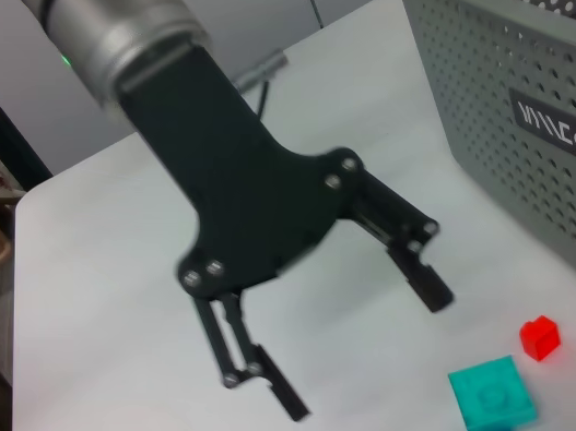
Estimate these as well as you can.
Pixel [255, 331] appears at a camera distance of 16.4 in.
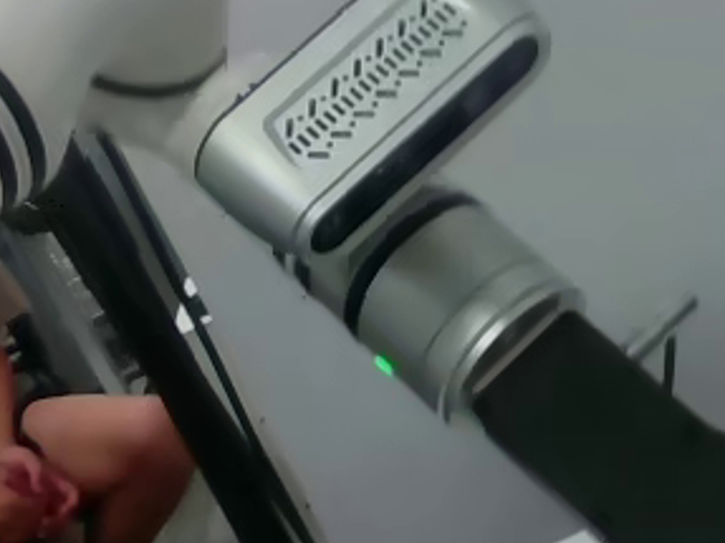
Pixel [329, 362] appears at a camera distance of 34.6 in.
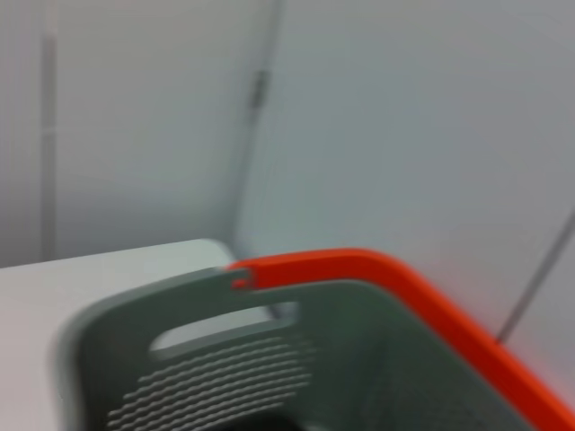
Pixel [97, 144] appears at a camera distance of 26.0 in.
